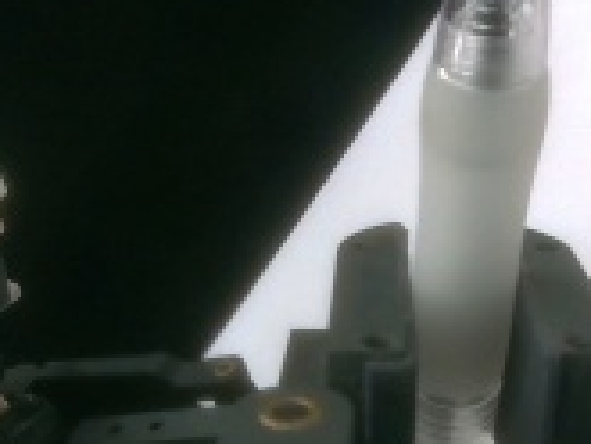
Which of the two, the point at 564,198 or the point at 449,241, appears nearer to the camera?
the point at 449,241

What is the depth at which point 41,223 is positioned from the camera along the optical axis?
1.128 meters

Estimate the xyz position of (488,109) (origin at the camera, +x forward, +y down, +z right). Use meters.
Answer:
(0.070, -0.010, 0.018)

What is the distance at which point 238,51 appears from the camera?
1175mm

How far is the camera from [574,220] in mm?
286

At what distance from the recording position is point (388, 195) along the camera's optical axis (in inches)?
17.47

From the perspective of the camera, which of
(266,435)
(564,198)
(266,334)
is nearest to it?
(266,435)

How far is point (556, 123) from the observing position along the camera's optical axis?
1.119 ft

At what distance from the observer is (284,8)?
118.5cm

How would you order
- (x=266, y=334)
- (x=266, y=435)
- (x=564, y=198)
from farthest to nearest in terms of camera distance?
(x=266, y=334) → (x=564, y=198) → (x=266, y=435)

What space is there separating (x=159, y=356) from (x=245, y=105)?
101.5 cm

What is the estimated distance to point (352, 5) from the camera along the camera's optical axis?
1212 millimetres

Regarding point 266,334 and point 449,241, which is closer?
point 449,241

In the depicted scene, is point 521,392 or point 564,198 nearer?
point 521,392

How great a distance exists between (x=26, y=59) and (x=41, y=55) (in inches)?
0.75

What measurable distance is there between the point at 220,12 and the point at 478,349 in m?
1.127

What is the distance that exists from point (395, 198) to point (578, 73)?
0.126m

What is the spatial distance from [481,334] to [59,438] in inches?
4.90

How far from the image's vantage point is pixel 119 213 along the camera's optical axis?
45.27 inches

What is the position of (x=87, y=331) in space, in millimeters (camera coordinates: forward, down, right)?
(1156, 158, -295)

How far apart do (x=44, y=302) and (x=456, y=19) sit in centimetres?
114.2

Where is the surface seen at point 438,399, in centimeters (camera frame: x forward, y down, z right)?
(8.9, 2.1, 1.7)

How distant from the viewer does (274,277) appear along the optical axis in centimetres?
51.1
